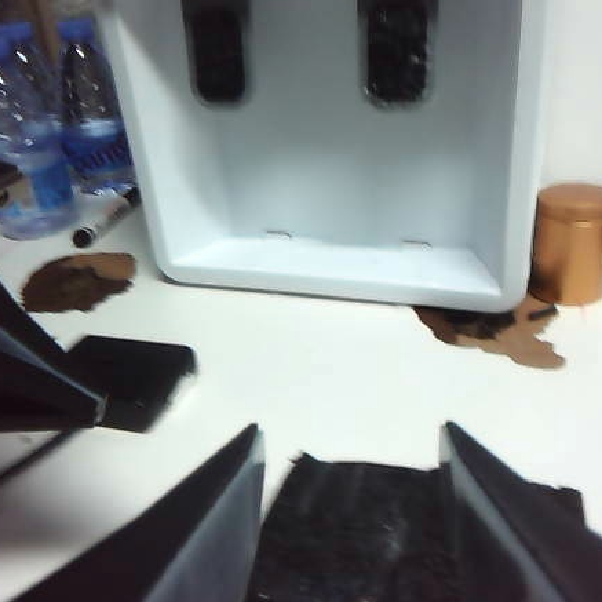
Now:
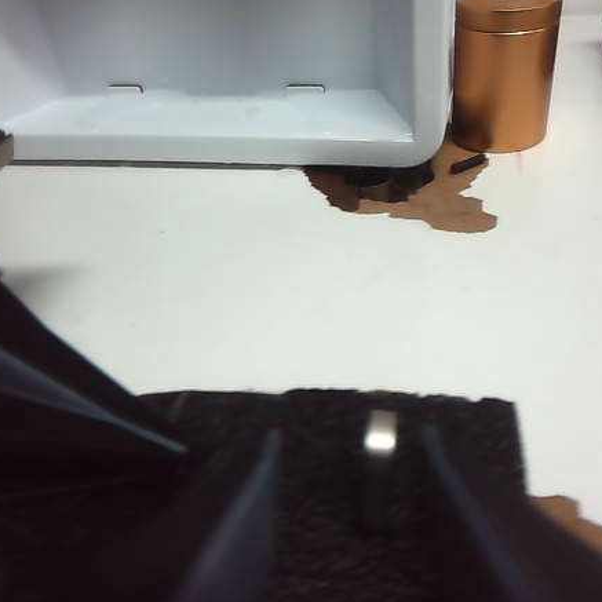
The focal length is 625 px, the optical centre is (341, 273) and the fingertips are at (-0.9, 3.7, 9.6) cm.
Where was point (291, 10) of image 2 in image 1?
[411, 191]
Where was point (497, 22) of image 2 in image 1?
[569, 216]
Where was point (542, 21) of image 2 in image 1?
out of view
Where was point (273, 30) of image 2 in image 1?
[396, 203]
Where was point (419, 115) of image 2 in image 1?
[506, 275]
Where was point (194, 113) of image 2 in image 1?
[331, 259]
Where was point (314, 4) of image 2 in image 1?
[429, 188]
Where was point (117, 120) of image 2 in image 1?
[274, 261]
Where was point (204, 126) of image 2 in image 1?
[339, 269]
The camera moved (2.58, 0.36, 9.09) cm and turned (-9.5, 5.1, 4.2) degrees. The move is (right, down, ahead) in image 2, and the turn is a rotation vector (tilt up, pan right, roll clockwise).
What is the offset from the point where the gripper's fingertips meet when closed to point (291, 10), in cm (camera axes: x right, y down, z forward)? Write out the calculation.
Match in image 1: (411, 191)
Lens distortion: small
With the camera's turn undone = (411, 191) rotated by (9.5, -5.1, -4.2) degrees = (346, 80)
Disparity in y = 80 - 10 = 70 px
Pixels from centre = 80 - 273 = -193 px
Depth = (focal length * move down - pixels from centre * move ahead) / disparity = (625 * 0.36 - (-193) * 9.09) / 70 = (225 - (-1754.37)) / 70 = 1979.37 / 70 = 28.3 cm
Right of the camera = (x - centre x) * depth / focal length = (291 - 341) * 28.3 / 625 = -2.3 cm
Down from the camera = (y - centre y) * depth / focal length = (10 - 273) * 28.3 / 625 = -11.9 cm
Offset = (right, down, depth) - fingertips = (-2.3, -11.9, 28.3) - (-0.9, 3.7, 9.6) = (-1.4, -15.6, 18.7) cm
Would the fingertips close on that exact spot? no
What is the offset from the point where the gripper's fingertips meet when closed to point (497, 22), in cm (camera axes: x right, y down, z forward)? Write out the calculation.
Match in image 1: (569, 216)
Lens distortion: small
With the camera's turn undone = (569, 216) rotated by (9.5, -5.1, -4.2) degrees = (505, 97)
Disparity in y = 97 - 22 = 75 px
Pixels from centre = 97 - 273 = -176 px
Depth = (focal length * move down - pixels from centre * move ahead) / disparity = (625 * 0.36 - (-176) * 9.09) / 75 = (225 - (-1599.84)) / 75 = 1824.84 / 75 = 24.3 cm
Right of the camera = (x - centre x) * depth / focal length = (497 - 341) * 24.3 / 625 = 6.1 cm
Down from the camera = (y - centre y) * depth / focal length = (22 - 273) * 24.3 / 625 = -9.8 cm
Offset = (right, down, depth) - fingertips = (6.1, -9.8, 24.3) - (-0.9, 3.7, 9.6) = (7.0, -13.5, 14.7) cm
Would the fingertips close on that exact spot? no
